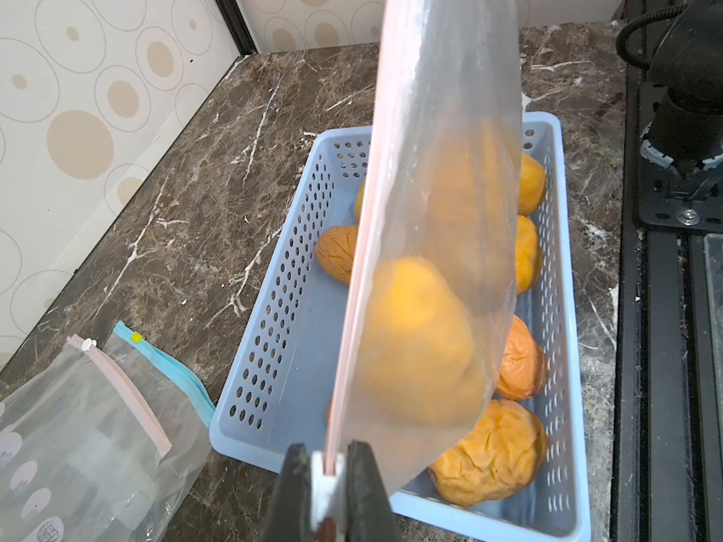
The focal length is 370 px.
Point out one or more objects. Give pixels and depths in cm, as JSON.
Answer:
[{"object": "white slider", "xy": [325, 473], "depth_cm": 8.7}]

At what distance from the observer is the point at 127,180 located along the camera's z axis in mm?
645

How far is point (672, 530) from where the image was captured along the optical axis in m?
0.274

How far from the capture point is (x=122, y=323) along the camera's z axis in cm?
46.9

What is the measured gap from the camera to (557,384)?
0.276 metres

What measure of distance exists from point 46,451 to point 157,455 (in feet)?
0.416

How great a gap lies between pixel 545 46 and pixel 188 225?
0.584m

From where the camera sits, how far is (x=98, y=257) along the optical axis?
0.558 metres

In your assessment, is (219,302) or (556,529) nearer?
(556,529)

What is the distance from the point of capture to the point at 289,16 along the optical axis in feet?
2.477

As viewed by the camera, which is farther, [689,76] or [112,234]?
[112,234]

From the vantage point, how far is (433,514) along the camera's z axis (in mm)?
230

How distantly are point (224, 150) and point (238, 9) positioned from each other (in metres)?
0.382

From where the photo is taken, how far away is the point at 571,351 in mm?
258

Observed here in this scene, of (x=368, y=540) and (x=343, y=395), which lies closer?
(x=368, y=540)

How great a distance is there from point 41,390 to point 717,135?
73.6cm

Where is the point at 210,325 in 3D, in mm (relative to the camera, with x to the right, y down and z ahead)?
(-188, 63, 441)

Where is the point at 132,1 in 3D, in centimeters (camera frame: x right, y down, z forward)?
(-40.7, -44.8, 59.4)
